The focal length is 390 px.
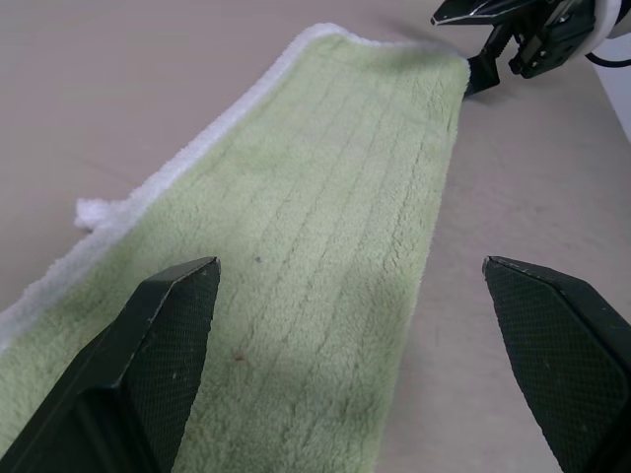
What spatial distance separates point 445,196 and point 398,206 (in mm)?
38

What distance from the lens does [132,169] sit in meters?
0.187

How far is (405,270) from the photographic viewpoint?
17.2 centimetres

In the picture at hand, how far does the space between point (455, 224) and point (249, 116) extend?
13.3 cm

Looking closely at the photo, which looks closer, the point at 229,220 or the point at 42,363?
the point at 42,363

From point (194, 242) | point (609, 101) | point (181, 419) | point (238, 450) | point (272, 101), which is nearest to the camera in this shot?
point (181, 419)

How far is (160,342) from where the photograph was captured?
0.220ft

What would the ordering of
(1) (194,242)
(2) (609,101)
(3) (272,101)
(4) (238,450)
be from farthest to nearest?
(2) (609,101)
(3) (272,101)
(1) (194,242)
(4) (238,450)

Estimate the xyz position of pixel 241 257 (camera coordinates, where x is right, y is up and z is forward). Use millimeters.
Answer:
(-30, -8, 158)

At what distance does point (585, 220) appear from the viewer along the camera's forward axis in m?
0.235

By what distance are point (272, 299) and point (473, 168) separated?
0.165m

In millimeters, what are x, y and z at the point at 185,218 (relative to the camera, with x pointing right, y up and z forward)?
(-56, 9, 169)

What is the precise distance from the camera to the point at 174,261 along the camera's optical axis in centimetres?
15.0

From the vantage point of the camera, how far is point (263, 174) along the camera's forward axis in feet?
0.641

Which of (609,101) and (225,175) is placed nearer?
(225,175)

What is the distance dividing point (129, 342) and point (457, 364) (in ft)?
0.417

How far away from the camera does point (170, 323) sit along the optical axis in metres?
0.071

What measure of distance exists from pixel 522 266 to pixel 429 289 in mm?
82

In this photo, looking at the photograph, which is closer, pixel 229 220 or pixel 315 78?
pixel 229 220

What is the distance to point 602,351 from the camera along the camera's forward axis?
6.0 centimetres

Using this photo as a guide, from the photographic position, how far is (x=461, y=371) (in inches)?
5.84

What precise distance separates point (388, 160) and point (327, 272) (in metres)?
0.091

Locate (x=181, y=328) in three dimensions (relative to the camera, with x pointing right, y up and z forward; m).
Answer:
(-0.026, -0.018, 0.077)
